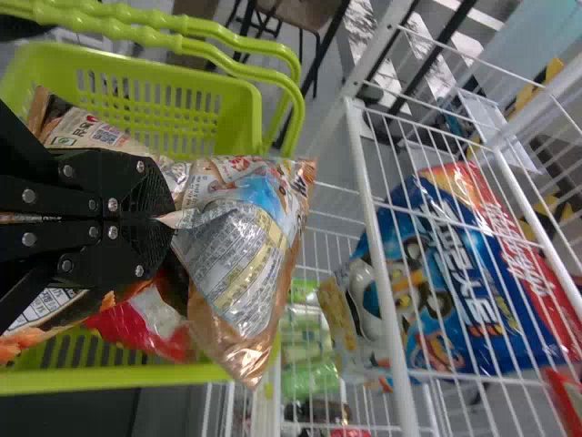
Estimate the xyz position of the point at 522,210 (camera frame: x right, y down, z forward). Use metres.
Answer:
(0.297, -0.007, 0.464)

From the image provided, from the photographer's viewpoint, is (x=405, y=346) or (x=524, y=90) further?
(x=524, y=90)

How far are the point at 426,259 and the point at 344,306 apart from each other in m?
0.148

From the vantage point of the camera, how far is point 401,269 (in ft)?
1.547

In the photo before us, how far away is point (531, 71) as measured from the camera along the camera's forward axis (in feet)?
6.115

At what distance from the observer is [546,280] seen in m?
0.407

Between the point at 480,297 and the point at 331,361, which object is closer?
the point at 480,297

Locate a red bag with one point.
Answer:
(146, 322)

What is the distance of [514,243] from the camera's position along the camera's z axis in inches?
16.98

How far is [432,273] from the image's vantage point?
1.423ft

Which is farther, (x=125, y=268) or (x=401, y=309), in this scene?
(x=401, y=309)

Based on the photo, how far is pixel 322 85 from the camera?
241.7cm

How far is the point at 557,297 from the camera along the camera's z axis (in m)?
0.395

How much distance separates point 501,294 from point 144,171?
1.322 ft

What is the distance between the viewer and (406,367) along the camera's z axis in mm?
258

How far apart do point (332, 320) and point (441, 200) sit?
9.44 inches

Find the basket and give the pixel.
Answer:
(165, 86)

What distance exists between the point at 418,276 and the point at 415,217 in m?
0.078

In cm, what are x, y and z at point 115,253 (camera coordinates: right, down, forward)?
(-6.7, 1.4, 13.4)
